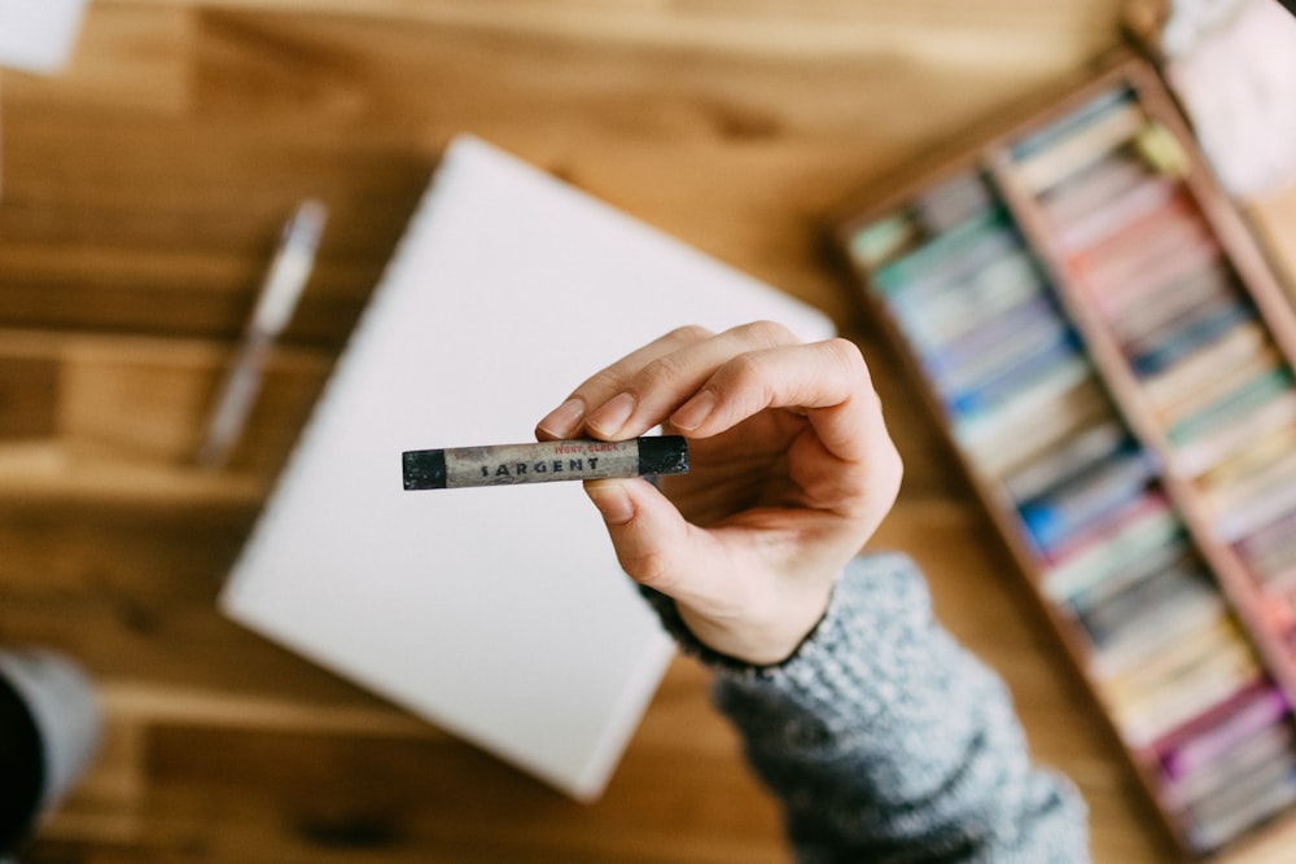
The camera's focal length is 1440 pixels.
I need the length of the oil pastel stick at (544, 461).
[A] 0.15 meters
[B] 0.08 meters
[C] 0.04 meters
B
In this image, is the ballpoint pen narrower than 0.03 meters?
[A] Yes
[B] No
A
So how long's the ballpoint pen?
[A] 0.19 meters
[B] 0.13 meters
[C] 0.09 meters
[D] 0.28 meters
B
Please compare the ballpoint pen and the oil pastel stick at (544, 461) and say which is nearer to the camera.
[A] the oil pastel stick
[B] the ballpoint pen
A
